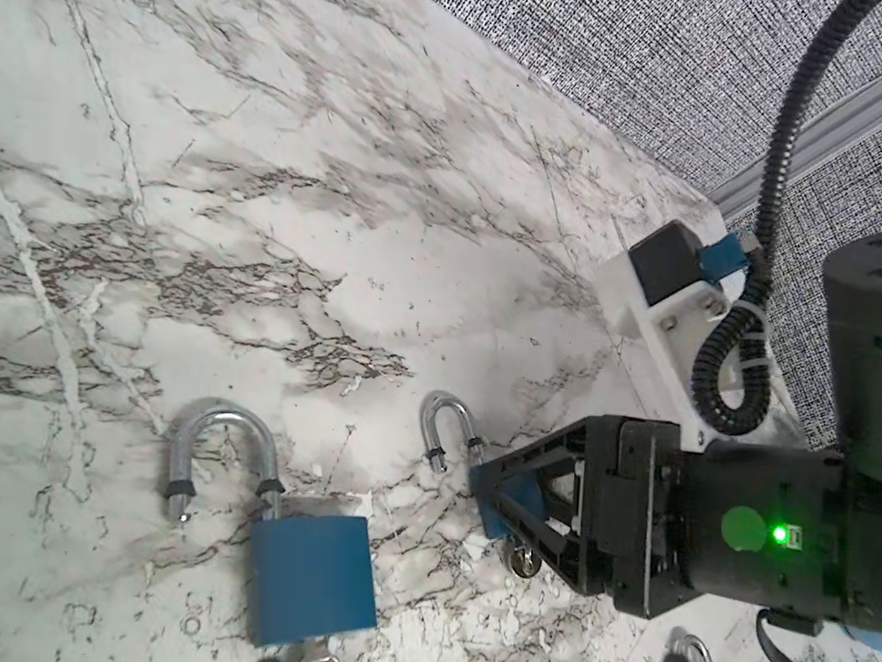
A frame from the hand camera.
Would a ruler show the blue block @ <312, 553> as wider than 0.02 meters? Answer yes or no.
Yes.
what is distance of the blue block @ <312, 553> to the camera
0.222 meters.
